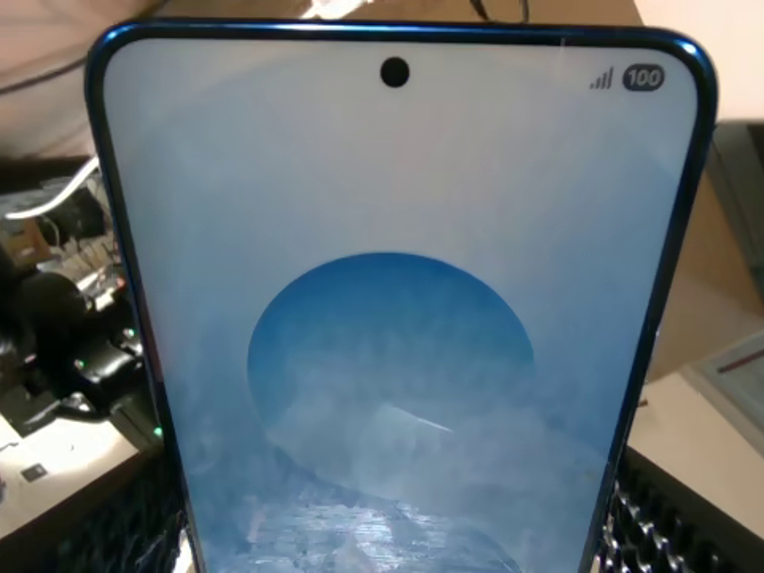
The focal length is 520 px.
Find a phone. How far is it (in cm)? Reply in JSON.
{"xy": [401, 190], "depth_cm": 6.8}
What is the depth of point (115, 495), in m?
0.070
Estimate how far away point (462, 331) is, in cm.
7.6
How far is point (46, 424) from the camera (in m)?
0.428
